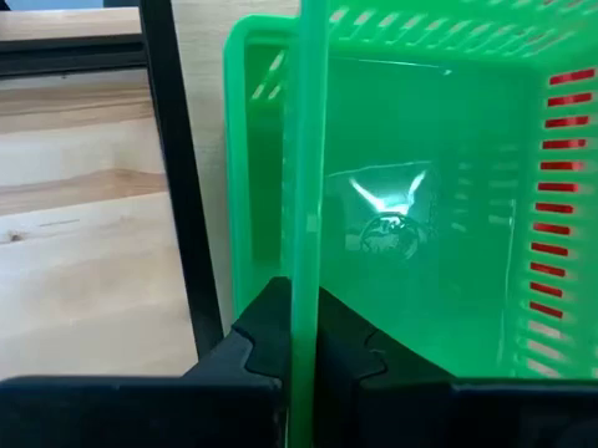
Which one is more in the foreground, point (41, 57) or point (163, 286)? point (41, 57)
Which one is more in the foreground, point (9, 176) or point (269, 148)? point (269, 148)
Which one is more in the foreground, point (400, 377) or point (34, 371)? point (400, 377)
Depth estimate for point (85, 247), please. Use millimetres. about 295 millimetres
